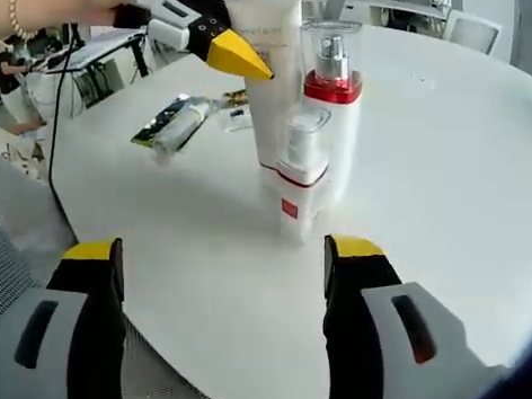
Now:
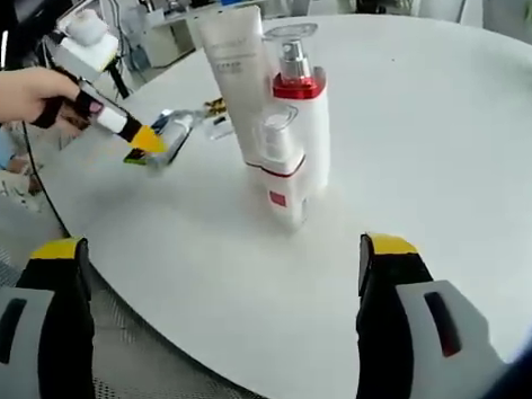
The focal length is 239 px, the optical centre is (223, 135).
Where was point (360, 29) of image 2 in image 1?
[391, 44]
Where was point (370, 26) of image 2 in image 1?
[401, 43]
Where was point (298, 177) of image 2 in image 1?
[316, 189]
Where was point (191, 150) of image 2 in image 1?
[202, 140]
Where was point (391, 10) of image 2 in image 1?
[422, 31]
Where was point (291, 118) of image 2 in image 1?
[322, 122]
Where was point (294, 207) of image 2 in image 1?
[305, 221]
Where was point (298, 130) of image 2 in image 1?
[324, 136]
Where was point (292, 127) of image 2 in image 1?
[320, 132]
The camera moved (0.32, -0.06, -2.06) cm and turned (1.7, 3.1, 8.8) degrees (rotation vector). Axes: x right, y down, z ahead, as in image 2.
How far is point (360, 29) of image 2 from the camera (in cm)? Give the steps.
Match in image 1: (391, 44)
Lens distortion: too large to triangulate
Estimated depth ≈ 63.9 cm
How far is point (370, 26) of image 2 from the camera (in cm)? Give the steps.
Match in image 1: (401, 43)
Lens distortion: too large to triangulate
Estimated depth ≈ 64.8 cm
